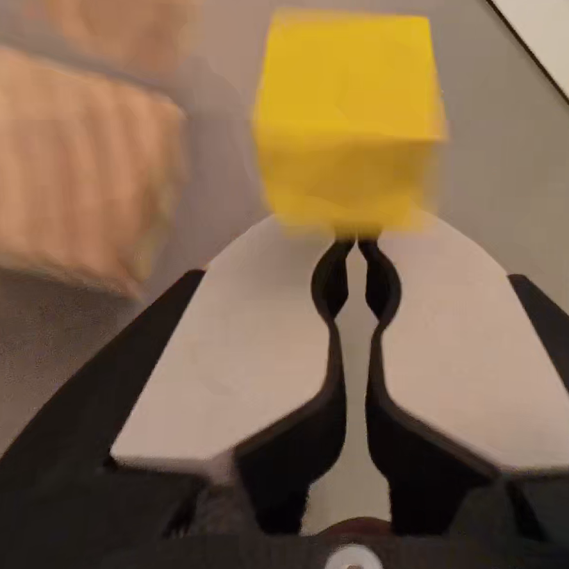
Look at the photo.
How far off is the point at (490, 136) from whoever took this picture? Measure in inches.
About 8.4 inches.
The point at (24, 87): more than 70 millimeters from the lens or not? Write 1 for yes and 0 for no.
1
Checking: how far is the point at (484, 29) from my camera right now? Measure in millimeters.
About 221 millimeters.
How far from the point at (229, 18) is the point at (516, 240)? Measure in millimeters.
About 152 millimeters.
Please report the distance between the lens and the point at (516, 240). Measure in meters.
About 0.208 meters.
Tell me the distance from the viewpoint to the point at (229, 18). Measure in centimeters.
About 20.4 centimeters.
